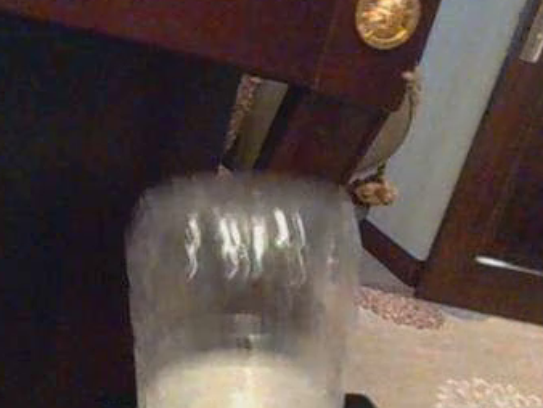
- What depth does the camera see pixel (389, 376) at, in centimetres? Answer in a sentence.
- Relative to the camera, pixel (389, 376) sits at a depth of 144.7 cm.
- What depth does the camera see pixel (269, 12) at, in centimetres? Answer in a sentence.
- Relative to the camera, pixel (269, 12) sits at a depth of 39.1 cm.
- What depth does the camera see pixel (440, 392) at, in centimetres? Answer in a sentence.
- Relative to the camera, pixel (440, 392) sits at a depth of 144.0 cm.
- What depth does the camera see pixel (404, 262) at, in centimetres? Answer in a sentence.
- Relative to the camera, pixel (404, 262) sits at a depth of 213.1 cm.
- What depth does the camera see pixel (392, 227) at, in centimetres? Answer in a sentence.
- Relative to the camera, pixel (392, 227) sits at a depth of 224.7 cm.
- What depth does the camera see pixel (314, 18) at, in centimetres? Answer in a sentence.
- Relative to the camera, pixel (314, 18) sits at a depth of 39.9 cm.
